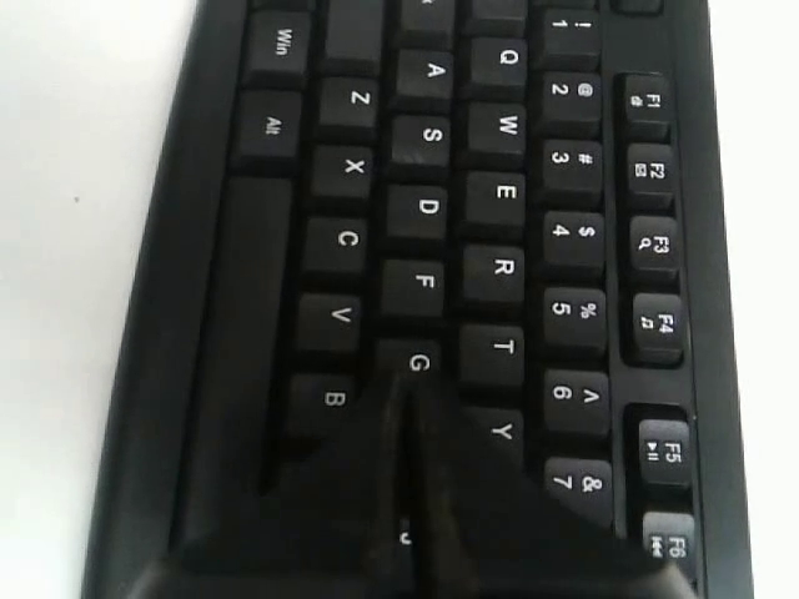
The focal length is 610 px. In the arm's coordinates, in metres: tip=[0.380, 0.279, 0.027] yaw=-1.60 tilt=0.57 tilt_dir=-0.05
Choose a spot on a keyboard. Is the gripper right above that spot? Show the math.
Keyboard: at (467, 190)
Going straight down, the gripper lands at: (403, 441)
Error right in the image ≈ 0.015 m
Error up in the image ≈ 0.060 m
Image right, in the arm's axes = (cos(yaw), sin(yaw)) = (cos(-1.60), sin(-1.60)) = (-0.029, -1.000)
Image up, in the arm's axes = (-sin(yaw), cos(yaw)) = (1.000, -0.029)
Move = error right × image right + error up × image up = 0.015 × (-0.029, -1.000) + 0.060 × (1.000, -0.029) = (0.060, -0.017) m
New position = tip + move = (0.380, 0.279) + (0.060, -0.017) = (0.440, 0.262) m
Distance to move = √(0.060² + (-0.017)²) = 0.062 m
Lined up (within 0.02 m)? 0.062 ≥ 0.02, so no
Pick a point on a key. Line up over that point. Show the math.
Key: at (267, 127)
Going straight down, the gripper lands at: (403, 441)
Error right in the image ≈ -0.035 m
Error up in the image ≈ 0.076 m
Image right, in the arm's axes = (cos(yaw), sin(yaw)) = (cos(-1.60), sin(-1.60)) = (-0.029, -1.000)
Image up, in the arm's axes = (-sin(yaw), cos(yaw)) = (1.000, -0.029)
Move = error right × image right + error up × image up = -0.035 × (-0.029, -1.000) + 0.076 × (1.000, -0.029) = (0.077, 0.033) m
New position = tip + move = (0.380, 0.279) + (0.077, 0.033) = (0.457, 0.312) m
Distance to move = √(0.077² + 0.033²) = 0.084 m
Lined up to begin with (within 0.02 m)? 0.084 ≥ 0.02, so no
